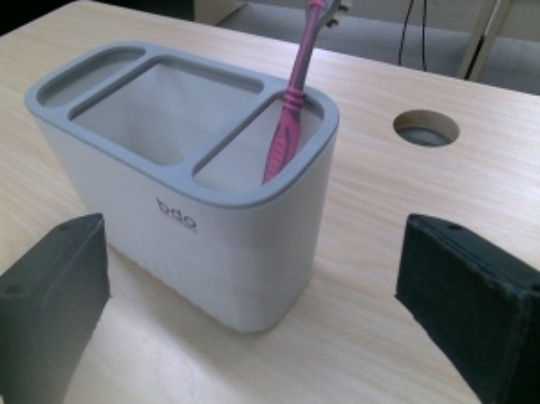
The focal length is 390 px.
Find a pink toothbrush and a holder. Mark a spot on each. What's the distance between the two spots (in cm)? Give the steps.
Pink toothbrush: pixel (291, 94), depth ~ 16.6 cm
Holder: pixel (197, 219), depth ~ 14.7 cm
Difference across the image ~ 6.5 cm
Depth difference = 16.6 - 14.7 = 1.9 cm
Straight-line distance = sqrt(difference across the image**2 + depth difference**2) = sqrt(6.5**2 + 1.9**2) = 6.8 cm
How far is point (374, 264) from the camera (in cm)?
24.1
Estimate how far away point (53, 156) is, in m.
0.348
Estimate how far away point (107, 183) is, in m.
0.185
